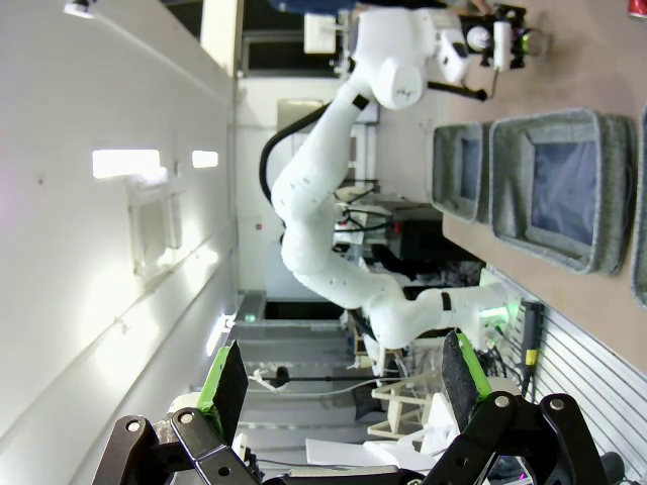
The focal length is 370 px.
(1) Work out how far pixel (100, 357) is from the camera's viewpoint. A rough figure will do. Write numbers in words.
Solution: seven feet
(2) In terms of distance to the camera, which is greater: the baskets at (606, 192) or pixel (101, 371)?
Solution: pixel (101, 371)
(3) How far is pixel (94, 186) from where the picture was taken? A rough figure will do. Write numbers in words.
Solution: seven feet
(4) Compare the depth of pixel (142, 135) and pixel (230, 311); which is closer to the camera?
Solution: pixel (142, 135)
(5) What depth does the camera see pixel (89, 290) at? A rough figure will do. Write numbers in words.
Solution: seven feet
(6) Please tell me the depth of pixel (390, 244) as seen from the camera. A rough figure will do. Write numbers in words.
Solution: seven feet
